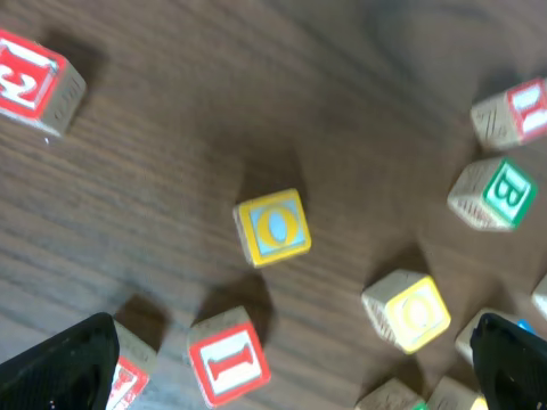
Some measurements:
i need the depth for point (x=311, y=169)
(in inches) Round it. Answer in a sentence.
It's about 8 inches away.
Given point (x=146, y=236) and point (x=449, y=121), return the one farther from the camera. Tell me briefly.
Probably point (x=449, y=121).
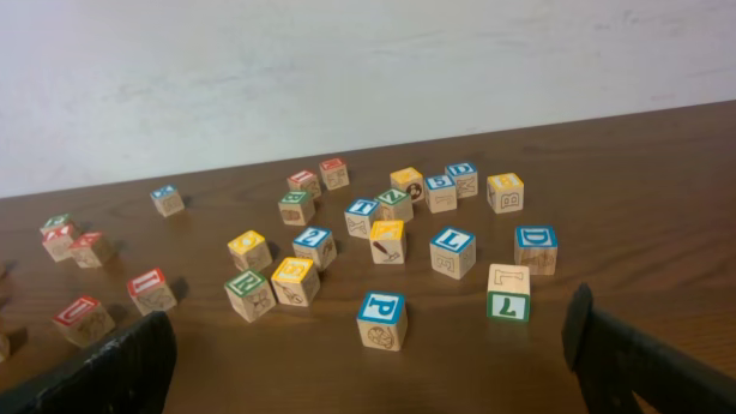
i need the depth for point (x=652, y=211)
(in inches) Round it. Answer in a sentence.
It's about 15 inches away.
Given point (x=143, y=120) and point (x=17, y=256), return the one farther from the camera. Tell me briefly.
Probably point (x=143, y=120).
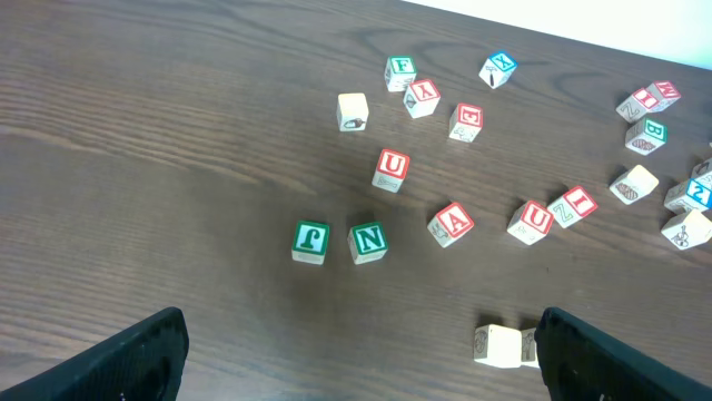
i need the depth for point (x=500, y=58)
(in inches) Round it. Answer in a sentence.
It's about 19 inches away.
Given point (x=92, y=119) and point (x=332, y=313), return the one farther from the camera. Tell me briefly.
Probably point (x=92, y=119).
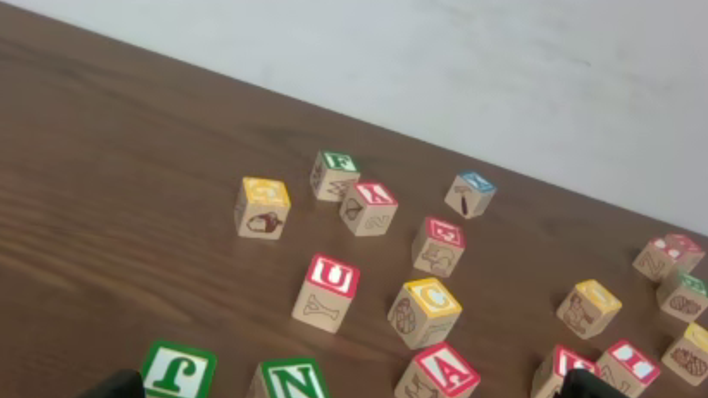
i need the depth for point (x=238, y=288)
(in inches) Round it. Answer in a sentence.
It's about 13 inches away.
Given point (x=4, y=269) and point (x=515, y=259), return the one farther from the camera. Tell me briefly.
Probably point (x=515, y=259).
